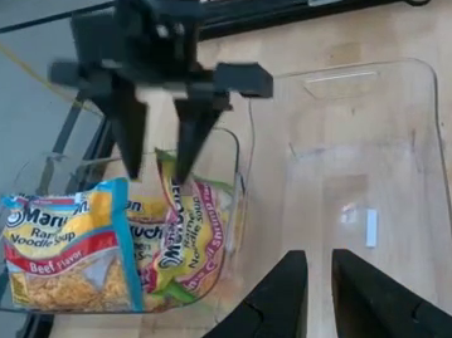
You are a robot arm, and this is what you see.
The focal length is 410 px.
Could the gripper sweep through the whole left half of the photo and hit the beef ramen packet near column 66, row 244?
yes

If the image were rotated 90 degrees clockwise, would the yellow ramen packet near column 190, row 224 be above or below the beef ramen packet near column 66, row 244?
below

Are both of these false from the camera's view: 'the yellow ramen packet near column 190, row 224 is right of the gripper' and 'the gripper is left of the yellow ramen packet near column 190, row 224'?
yes

